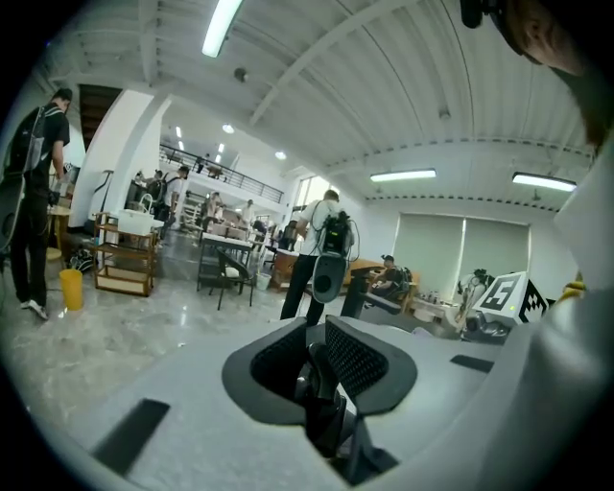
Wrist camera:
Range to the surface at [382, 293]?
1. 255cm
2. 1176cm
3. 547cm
1
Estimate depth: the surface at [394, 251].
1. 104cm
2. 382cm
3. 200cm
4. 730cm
2
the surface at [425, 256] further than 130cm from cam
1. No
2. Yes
2
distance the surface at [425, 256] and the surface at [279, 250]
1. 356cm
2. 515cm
1
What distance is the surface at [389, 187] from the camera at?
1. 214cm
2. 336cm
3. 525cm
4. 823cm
2
